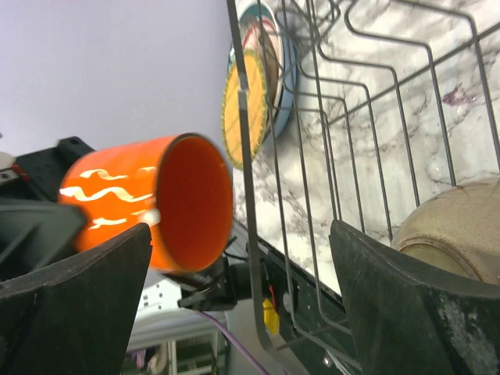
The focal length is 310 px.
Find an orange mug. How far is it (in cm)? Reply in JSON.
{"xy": [169, 183], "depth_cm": 19.6}
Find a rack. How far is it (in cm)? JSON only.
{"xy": [430, 89], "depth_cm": 23.5}
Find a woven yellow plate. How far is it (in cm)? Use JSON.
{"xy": [258, 107], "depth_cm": 43.5}
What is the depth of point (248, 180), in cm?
31.3
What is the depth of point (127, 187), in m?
0.17
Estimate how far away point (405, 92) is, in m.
0.26
